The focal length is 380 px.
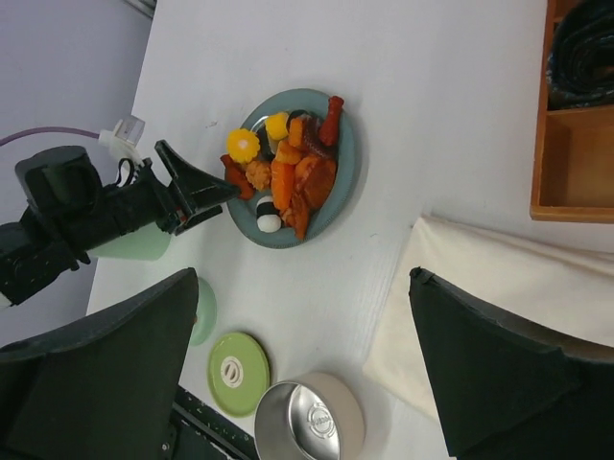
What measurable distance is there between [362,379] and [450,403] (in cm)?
34.9

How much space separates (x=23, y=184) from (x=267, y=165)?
0.274 m

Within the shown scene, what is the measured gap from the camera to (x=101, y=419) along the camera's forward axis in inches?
3.10

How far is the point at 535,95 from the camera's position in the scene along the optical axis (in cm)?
37.1

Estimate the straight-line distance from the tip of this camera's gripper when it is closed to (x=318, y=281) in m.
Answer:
0.337

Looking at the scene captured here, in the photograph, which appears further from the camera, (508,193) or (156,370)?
(508,193)

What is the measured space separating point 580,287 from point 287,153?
33.7cm

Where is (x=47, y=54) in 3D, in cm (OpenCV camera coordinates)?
(-47.9, -32.7, 68.4)

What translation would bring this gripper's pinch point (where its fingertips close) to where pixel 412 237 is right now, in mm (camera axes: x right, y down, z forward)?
(115, -10, 253)

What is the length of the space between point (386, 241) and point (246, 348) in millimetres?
247

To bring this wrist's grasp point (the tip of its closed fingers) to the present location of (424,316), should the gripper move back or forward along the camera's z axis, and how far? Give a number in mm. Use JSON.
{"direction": "back", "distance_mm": 19}

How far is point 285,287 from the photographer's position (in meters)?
0.510

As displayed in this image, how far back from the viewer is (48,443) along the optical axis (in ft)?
0.217

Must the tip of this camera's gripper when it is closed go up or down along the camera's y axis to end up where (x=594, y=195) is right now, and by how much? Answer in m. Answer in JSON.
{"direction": "up", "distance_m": 0.048}

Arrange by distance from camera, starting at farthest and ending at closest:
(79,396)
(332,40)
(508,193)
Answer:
(332,40) → (508,193) → (79,396)

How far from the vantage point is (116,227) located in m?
0.449

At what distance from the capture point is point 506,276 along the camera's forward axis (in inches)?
13.63

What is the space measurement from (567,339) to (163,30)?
0.883 m

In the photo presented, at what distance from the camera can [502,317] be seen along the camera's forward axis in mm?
93

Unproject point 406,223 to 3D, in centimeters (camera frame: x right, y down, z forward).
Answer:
(11.3, -0.9, 42.8)

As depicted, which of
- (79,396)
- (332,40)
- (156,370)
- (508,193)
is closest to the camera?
(79,396)

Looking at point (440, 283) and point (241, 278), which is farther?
point (241, 278)

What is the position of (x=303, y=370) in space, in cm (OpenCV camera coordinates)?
(-0.4, 17.8, 47.8)

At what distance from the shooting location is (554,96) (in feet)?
1.024

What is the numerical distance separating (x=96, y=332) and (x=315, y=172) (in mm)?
398

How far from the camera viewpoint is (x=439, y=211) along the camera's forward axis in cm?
40.8

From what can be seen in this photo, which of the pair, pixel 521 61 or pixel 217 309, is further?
pixel 217 309
